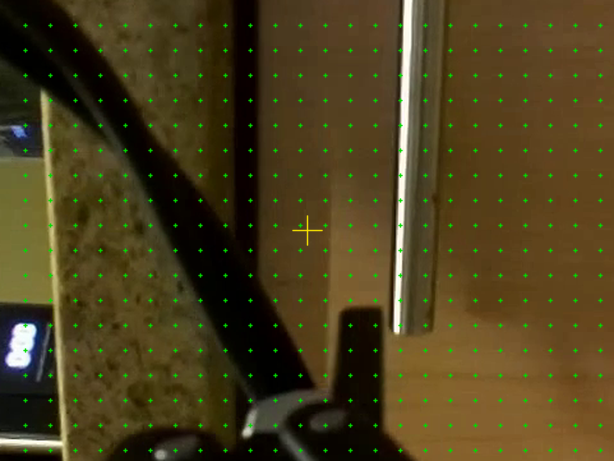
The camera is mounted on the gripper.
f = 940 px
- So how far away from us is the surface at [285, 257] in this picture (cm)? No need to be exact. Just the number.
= 26
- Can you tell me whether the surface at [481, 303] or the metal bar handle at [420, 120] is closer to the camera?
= metal bar handle at [420, 120]
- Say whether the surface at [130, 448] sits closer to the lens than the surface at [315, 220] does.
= Yes.
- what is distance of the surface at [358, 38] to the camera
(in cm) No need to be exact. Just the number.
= 25
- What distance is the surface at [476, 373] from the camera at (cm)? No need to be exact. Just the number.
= 26
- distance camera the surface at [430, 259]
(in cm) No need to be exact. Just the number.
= 23
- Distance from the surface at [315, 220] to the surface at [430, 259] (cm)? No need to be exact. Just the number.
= 4
